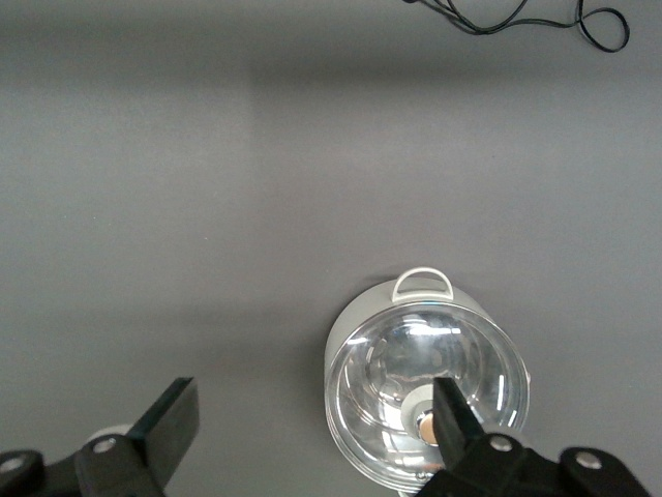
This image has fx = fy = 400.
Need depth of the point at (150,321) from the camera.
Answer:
It's 0.595m away.
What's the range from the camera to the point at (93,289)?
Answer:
Its depth is about 0.588m.
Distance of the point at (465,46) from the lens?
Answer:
Somewhere near 0.540m.
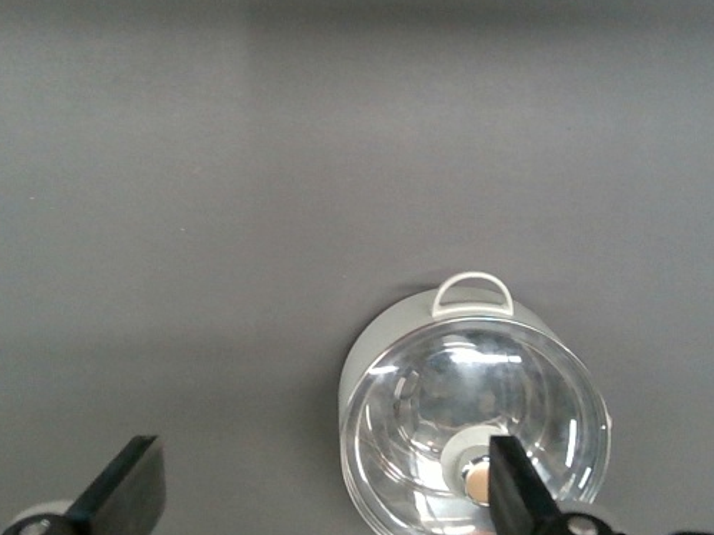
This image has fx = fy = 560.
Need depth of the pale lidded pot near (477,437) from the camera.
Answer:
It's 0.459m away.
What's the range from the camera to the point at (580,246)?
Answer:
Its depth is about 0.602m.
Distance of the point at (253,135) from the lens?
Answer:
Somewhere near 0.577m.
